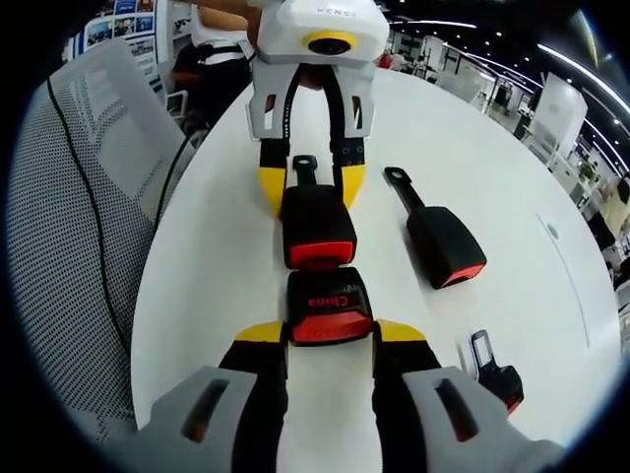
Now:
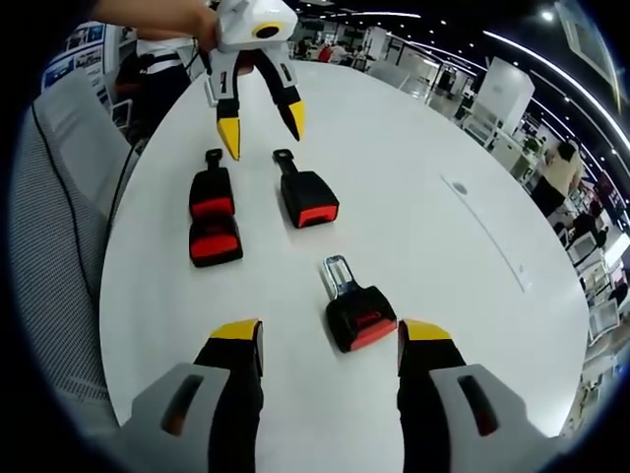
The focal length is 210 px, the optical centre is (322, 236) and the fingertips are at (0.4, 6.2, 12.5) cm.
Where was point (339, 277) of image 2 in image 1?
[481, 357]
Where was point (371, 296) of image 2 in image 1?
[509, 378]
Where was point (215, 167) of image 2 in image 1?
[309, 179]
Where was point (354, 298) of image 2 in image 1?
[494, 381]
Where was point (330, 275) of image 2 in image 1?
[472, 354]
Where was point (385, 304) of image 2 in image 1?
[519, 385]
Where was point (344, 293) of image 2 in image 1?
[484, 375]
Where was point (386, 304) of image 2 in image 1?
[520, 385]
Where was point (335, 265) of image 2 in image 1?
[478, 343]
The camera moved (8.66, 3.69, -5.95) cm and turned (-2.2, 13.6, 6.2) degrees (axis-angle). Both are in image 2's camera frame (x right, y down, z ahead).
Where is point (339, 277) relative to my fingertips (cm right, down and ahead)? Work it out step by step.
Same point in image 1: (481, 357)
Lens distortion: too large to triangulate
Depth by eye ≈ 19.7 cm
Right of the camera = (x − centre x) × depth / focal length = (339 − 322) × 19.7 / 210 = 1.6 cm
Down from the camera = (y − centre y) × depth / focal length = (277 − 236) × 19.7 / 210 = 3.8 cm
From the fingertips = (right, down, depth) − fingertips = (1.6, 3.8, 19.7) − (0.4, 6.2, 12.5) = (1.2, -2.4, 7.2) cm
Is that point where the fingertips would close? no
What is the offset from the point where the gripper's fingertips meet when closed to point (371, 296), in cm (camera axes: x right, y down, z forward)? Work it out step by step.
Same point in image 1: (509, 378)
Lens distortion: too large to triangulate
Depth by eye ≈ 16.9 cm
Right of the camera ≈ 4.2 cm
Down from the camera ≈ 5.1 cm
From the fingertips = (right, down, depth) − fingertips = (4.2, 5.1, 16.9) − (0.4, 6.2, 12.5) = (3.8, -1.1, 4.4) cm
Is that point where the fingertips would close? no
